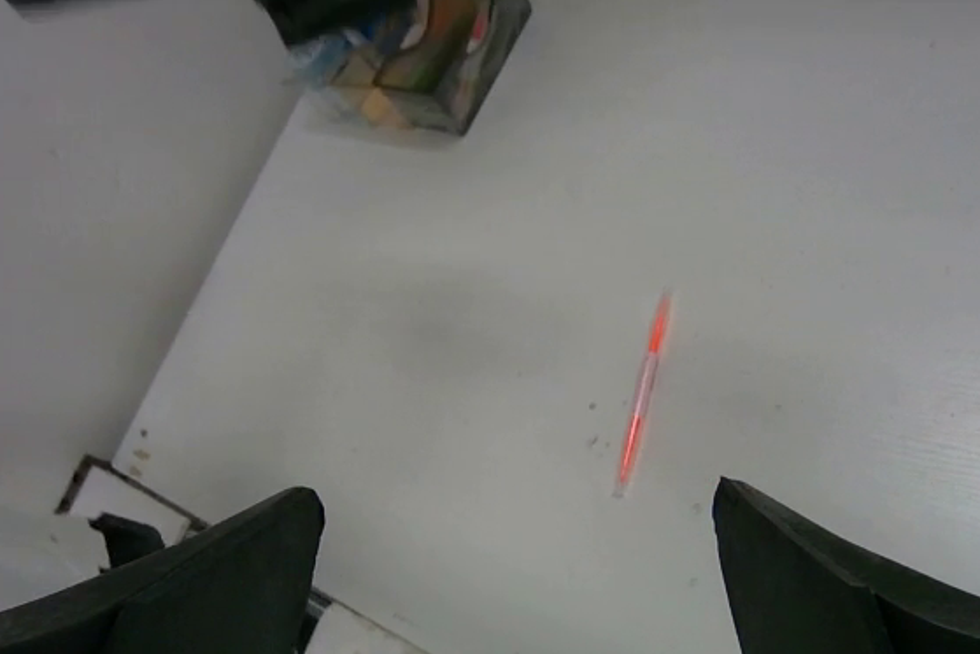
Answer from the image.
Input: lateral offset of the orange-red pen at (651, 362) from the gripper fingers? (in inches)
Output: 3.3 inches to the right
Input: find the forward offset of the orange-red pen at (651, 362) from the fingertips along the tool axis
(in inches)
Output: 10.2 inches
